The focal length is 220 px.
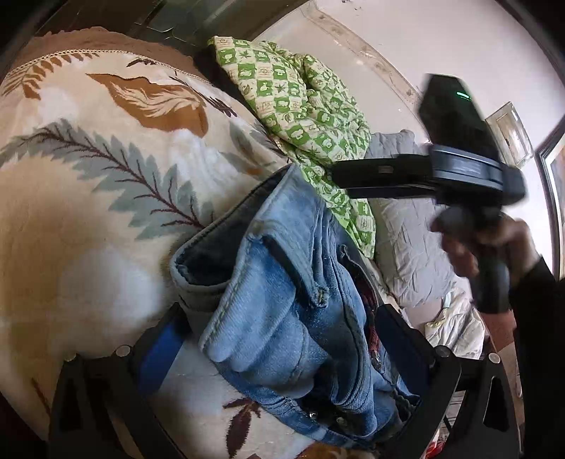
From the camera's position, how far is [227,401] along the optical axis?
92mm

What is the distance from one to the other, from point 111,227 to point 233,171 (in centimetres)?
15.4

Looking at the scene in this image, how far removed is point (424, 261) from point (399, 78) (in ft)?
2.62

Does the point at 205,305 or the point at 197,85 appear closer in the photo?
the point at 205,305

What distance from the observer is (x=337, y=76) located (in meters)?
0.53

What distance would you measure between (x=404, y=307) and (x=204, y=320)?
0.62m

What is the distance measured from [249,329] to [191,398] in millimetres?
53

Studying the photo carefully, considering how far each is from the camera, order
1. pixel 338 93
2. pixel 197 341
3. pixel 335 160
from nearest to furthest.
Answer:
pixel 197 341
pixel 335 160
pixel 338 93

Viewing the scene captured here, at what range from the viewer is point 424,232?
534mm

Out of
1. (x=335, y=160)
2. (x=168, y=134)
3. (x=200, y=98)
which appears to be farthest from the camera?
(x=335, y=160)

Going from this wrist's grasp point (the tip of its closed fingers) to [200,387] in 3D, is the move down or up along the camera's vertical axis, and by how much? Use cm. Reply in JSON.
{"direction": "down", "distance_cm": 3.9}

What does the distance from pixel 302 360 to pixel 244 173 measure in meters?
0.21

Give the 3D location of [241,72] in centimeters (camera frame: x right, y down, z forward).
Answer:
(-8.5, -35.5, 34.5)

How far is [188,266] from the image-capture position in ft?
0.35

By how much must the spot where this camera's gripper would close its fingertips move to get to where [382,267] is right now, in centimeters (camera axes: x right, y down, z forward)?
(28.8, 3.7, 43.9)

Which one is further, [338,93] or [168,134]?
[338,93]

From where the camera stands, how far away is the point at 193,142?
0.17 meters

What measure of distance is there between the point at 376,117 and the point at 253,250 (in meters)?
0.95

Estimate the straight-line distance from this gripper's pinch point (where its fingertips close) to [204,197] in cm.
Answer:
9.7

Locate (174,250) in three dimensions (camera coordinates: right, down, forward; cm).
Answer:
(-6.4, 0.5, 11.8)

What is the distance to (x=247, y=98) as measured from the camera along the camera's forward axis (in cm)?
37.8

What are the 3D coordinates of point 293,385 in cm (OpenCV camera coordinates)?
(0.6, 6.8, 8.8)

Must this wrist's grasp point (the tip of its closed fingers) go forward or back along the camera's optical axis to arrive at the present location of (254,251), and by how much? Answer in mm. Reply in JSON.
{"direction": "back", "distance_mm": 36}

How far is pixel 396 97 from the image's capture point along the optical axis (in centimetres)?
68.9

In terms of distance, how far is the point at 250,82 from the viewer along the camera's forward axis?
35.9cm

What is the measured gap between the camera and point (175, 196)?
0.448ft
